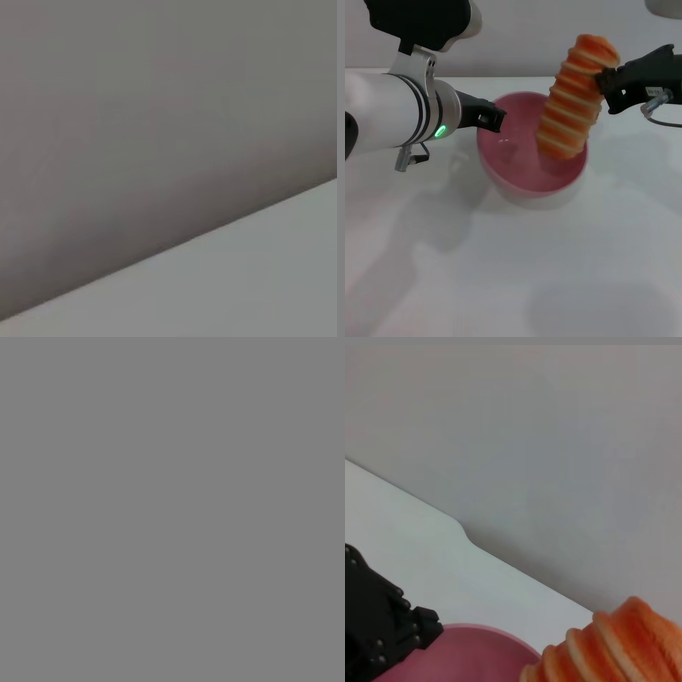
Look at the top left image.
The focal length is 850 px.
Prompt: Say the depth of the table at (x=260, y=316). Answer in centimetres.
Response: 38.9

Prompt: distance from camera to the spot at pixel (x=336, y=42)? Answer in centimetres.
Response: 41.7

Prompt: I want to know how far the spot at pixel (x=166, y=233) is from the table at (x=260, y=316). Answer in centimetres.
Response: 8.4

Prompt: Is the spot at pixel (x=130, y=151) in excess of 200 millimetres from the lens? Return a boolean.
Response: True

